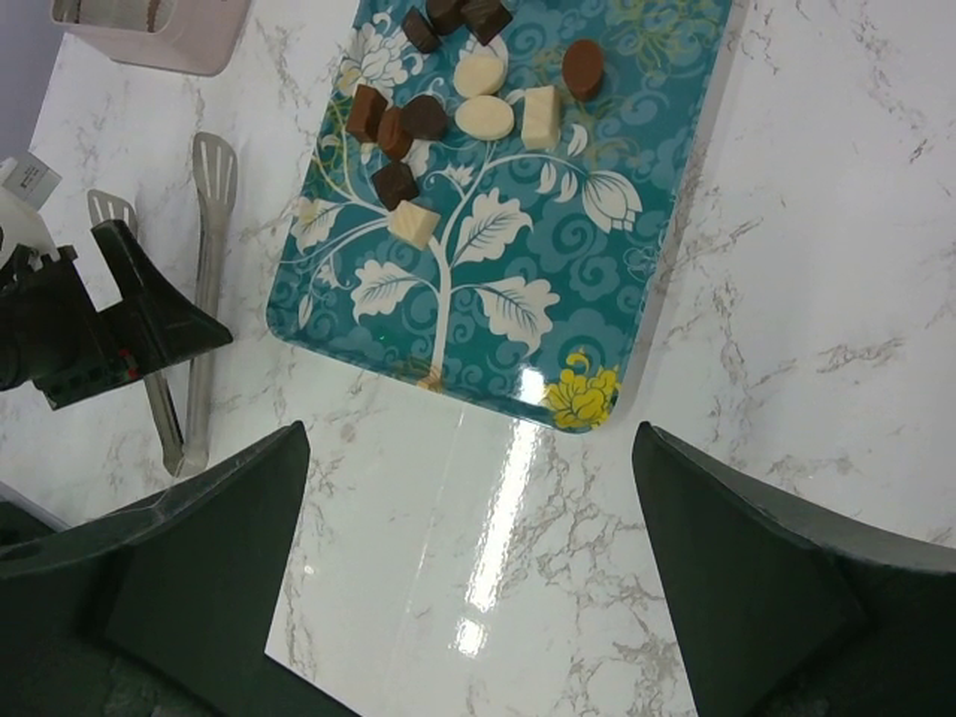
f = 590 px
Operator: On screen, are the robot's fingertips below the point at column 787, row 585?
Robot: no
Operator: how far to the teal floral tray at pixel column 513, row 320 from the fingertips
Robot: approximately 22.0 centimeters
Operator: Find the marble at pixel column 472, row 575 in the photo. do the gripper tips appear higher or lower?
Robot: higher
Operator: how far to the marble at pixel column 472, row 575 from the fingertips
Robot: approximately 23.5 centimeters
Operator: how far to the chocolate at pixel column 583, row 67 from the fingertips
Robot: approximately 28.7 centimeters
